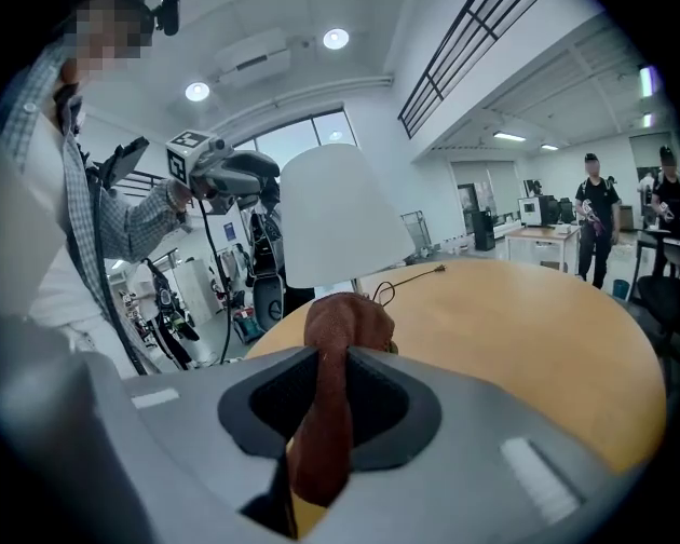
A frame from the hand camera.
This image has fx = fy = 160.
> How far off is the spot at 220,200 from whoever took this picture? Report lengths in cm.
23.2 centimetres.
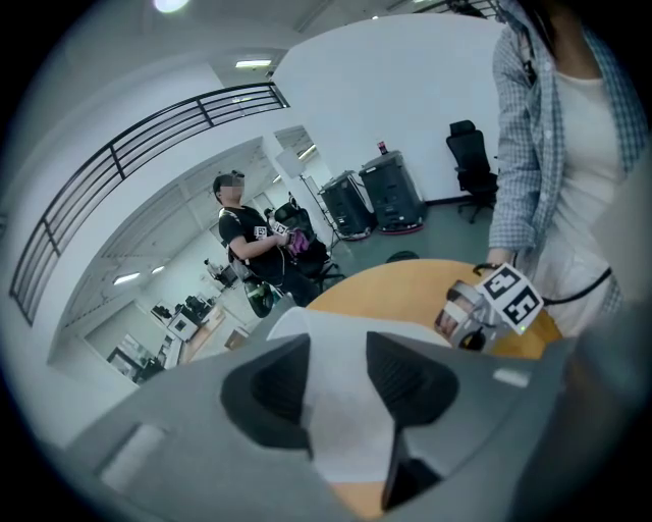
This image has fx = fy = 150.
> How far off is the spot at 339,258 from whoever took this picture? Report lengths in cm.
229.1 centimetres.
